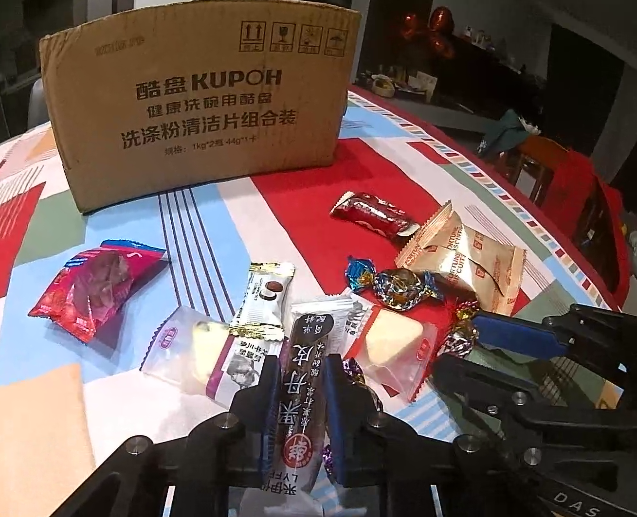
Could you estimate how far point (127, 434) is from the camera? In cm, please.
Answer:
Looks like 9.5 centimeters.
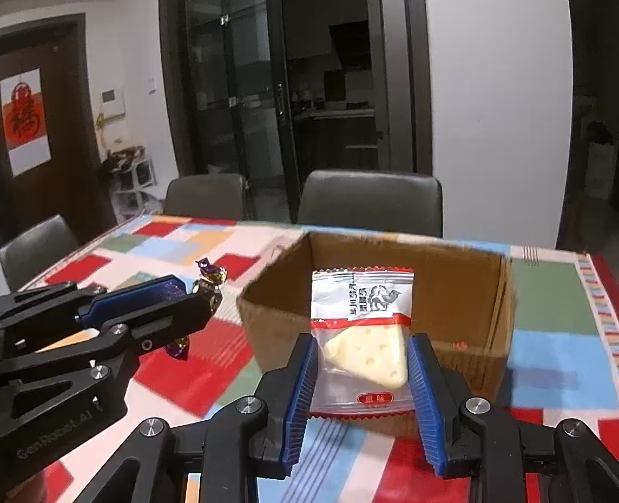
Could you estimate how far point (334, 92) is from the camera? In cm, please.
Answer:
Looks like 339.6 centimeters.
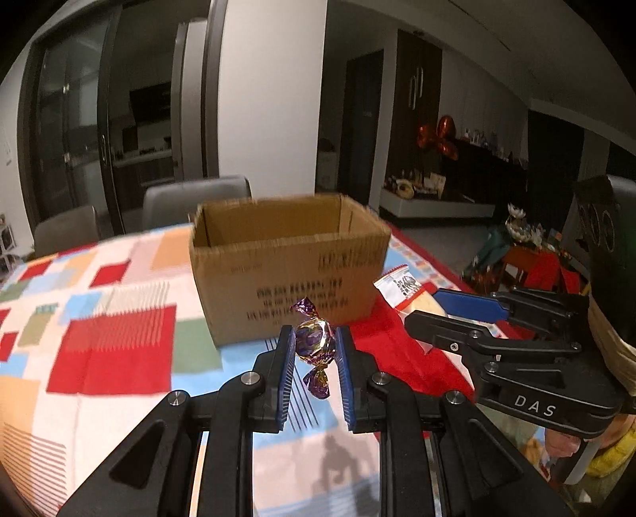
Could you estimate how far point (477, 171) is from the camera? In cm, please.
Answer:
Looks like 261.0 centimeters.
